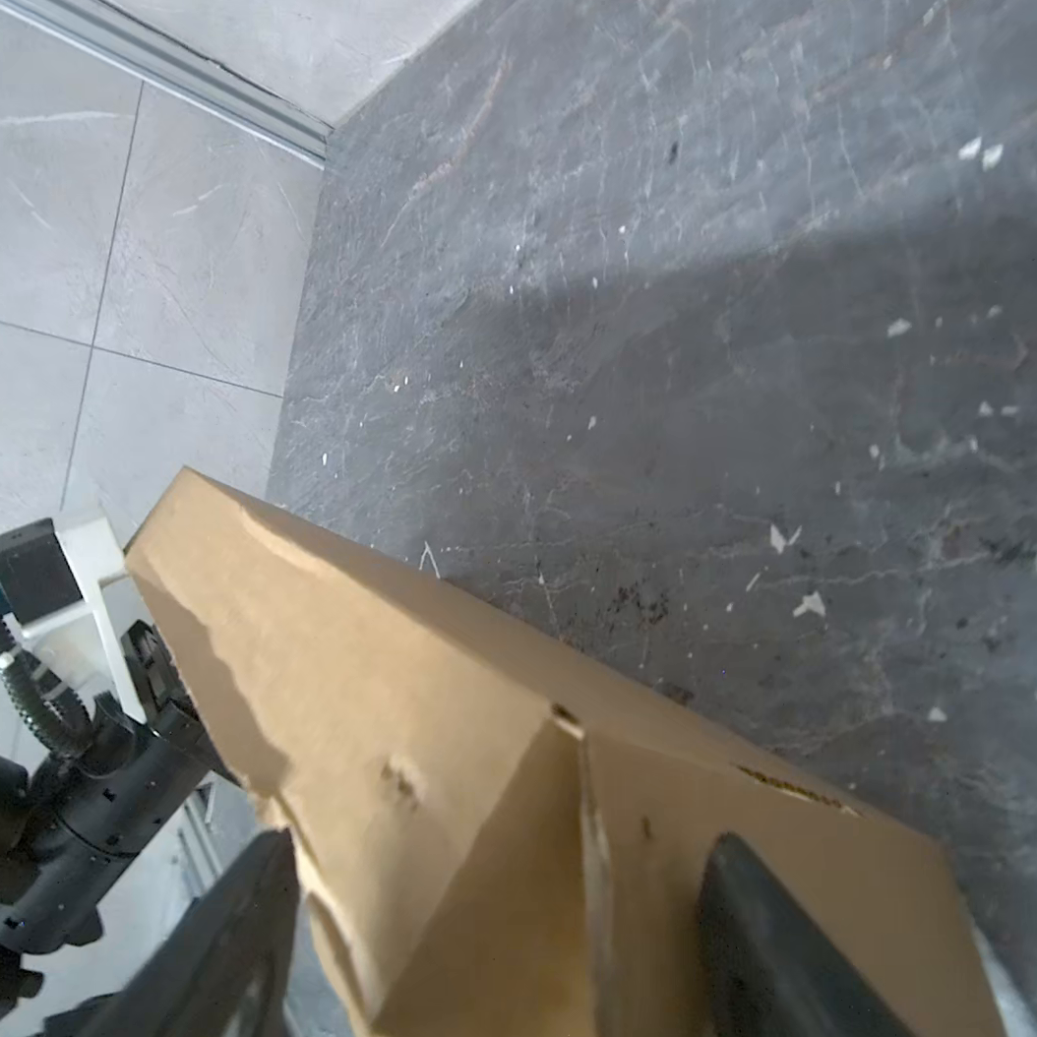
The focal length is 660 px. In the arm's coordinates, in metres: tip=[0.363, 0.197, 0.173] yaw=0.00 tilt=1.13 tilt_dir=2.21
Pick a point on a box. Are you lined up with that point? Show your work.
Box: at (534, 921)
Spot straight below the gripper: (488, 864)
Error right in the picture: about 0.007 m
Error up in the picture: about -0.006 m
Picture right, in the arm's axes = (cos(yaw), sin(yaw)) = (cos(0.00), sin(0.00)) = (1.000, 0.000)
Picture up, in the arm's axes = (-sin(yaw), cos(yaw)) = (0.000, 1.000)
Move = error right * picture right + error up * picture up = 0.007 * (1.000, 0.000) + (-0.006) * (0.000, 1.000) = (0.007, -0.006) m
Goal = tip + move = (0.363, 0.197) + (0.007, -0.006) = (0.370, 0.191) m
Length of the move = sqrt(0.007^2 + (-0.006)^2) = 0.009 m
Lined up (within 0.02 m)? 0.009 < 0.02, so yes
